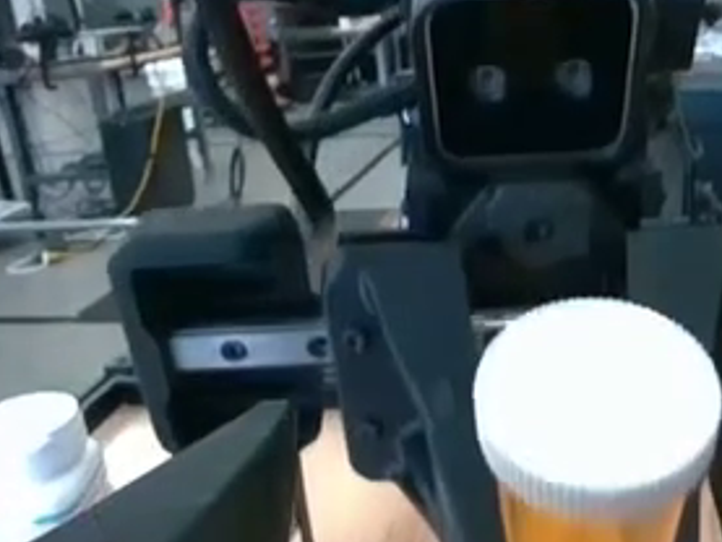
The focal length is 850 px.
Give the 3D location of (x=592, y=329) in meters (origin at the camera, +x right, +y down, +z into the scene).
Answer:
(0.027, 0.007, 0.096)

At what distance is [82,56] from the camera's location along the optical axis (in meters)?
4.14

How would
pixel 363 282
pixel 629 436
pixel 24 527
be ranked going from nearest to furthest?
1. pixel 629 436
2. pixel 363 282
3. pixel 24 527

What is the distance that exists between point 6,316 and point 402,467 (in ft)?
11.00

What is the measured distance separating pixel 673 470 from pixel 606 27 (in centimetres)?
10.8

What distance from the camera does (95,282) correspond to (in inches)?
138.74

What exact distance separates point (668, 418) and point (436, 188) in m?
0.11

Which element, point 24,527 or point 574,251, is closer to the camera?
point 574,251

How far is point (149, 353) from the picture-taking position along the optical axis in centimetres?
19.3

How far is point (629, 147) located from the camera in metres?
0.18

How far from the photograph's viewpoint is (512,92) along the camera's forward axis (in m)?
0.17

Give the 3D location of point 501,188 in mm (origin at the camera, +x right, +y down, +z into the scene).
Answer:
(32, -18, 186)

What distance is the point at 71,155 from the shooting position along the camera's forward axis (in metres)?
4.04

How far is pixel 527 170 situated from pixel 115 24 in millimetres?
4524

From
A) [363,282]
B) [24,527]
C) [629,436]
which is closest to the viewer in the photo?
[629,436]

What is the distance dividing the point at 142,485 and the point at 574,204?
0.13m

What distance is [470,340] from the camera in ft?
0.53

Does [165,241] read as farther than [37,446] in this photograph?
No

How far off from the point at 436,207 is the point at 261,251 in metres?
0.04

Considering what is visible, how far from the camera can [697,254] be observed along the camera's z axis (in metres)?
0.16

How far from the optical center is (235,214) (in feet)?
0.64

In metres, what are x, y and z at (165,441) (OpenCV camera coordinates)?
(-0.046, 0.041, 0.203)
